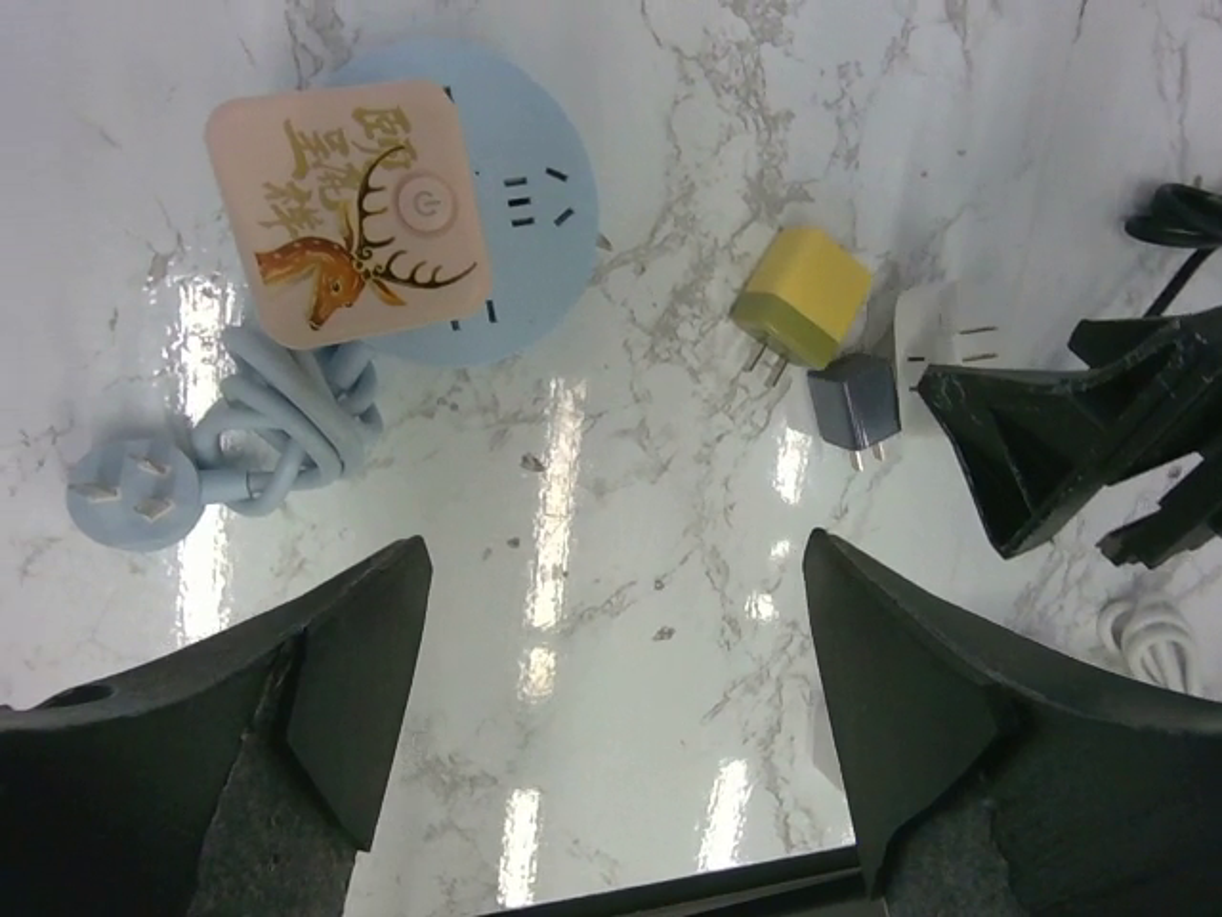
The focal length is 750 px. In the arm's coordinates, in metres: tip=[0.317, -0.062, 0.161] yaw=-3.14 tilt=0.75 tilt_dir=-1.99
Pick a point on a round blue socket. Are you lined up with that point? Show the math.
Round blue socket: pixel (537, 191)
Where the gripper would land if lowered straight down: (478, 433)
Error right in the picture ≈ 0.017 m
Error up in the picture ≈ 0.085 m
Picture right, in the arm's axes = (cos(yaw), sin(yaw)) = (cos(-3.14), sin(-3.14)) = (-1.000, -0.002)
Picture up, in the arm's axes = (-sin(yaw), cos(yaw)) = (0.002, -1.000)
Move = error right × picture right + error up × picture up = 0.017 × (-1.000, -0.002) + 0.085 × (0.002, -1.000) = (-0.017, -0.085) m
Target = tip + move = (0.317, -0.062) + (-0.017, -0.085) = (0.300, -0.147) m
Distance to move = √((-0.017)² + (-0.085)²) = 0.087 m
Lined up (within 0.02 m)? 0.087 ≥ 0.02, so no
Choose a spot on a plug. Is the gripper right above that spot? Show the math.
Plug: pixel (799, 304)
Where the gripper would land if lowered straight down: (478, 433)
Error right in the picture ≈ 0.123 m
Error up in the picture ≈ 0.048 m
Picture right, in the arm's axes = (cos(yaw), sin(yaw)) = (cos(-3.14), sin(-3.14)) = (-1.000, -0.002)
Picture up, in the arm's axes = (-sin(yaw), cos(yaw)) = (0.002, -1.000)
Move = error right × picture right + error up × picture up = 0.123 × (-1.000, -0.002) + 0.048 × (0.002, -1.000) = (-0.123, -0.048) m
Target = tip + move = (0.317, -0.062) + (-0.123, -0.048) = (0.194, -0.110) m
Distance to move = √((-0.123)² + (-0.048)²) = 0.132 m
Lined up (within 0.02 m)? 0.132 ≥ 0.02, so no
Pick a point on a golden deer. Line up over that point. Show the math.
Golden deer: pixel (340, 268)
Where the gripper would land if lowered straight down: (478, 433)
Error right in the picture ≈ -0.047 m
Error up in the picture ≈ 0.058 m
Picture right, in the arm's axes = (cos(yaw), sin(yaw)) = (cos(-3.14), sin(-3.14)) = (-1.000, -0.002)
Picture up, in the arm's axes = (-sin(yaw), cos(yaw)) = (0.002, -1.000)
Move = error right × picture right + error up × picture up = -0.047 × (-1.000, -0.002) + 0.058 × (0.002, -1.000) = (0.047, -0.058) m
Target = tip + move = (0.317, -0.062) + (0.047, -0.058) = (0.364, -0.120) m
Distance to move = √(0.047² + (-0.058)²) = 0.075 m
Lined up before moving (within 0.02 m)? 0.075 ≥ 0.02, so no
